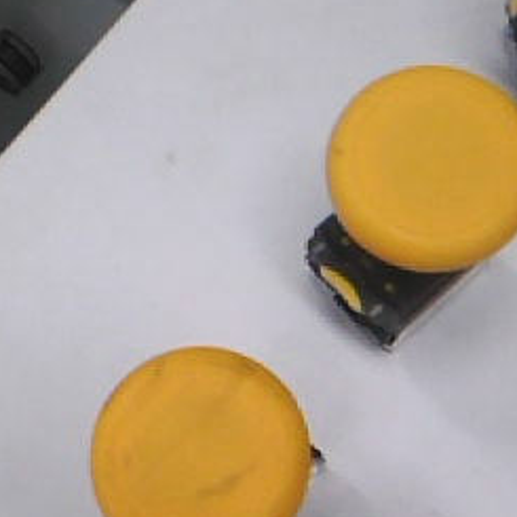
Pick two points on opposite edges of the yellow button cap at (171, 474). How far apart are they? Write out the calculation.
Real size ≈ 3.7 cm
Edge pixels: (102, 509), (298, 411)
Apparent size = √((298 − 102)² + (509 − 411)²) = 219 px
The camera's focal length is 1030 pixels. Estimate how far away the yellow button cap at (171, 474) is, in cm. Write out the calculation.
Distance from the camera = focal length × real size / apparent size = 1030 × 3.7 / 219 = 17.4 cm
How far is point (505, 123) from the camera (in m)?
0.184
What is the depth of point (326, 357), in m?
0.253
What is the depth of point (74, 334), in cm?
25.6
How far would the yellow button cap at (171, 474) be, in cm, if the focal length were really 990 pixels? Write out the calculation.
Distance from the camera = focal length × real size / apparent size = 990 × 3.7 / 219 = 16.7 cm
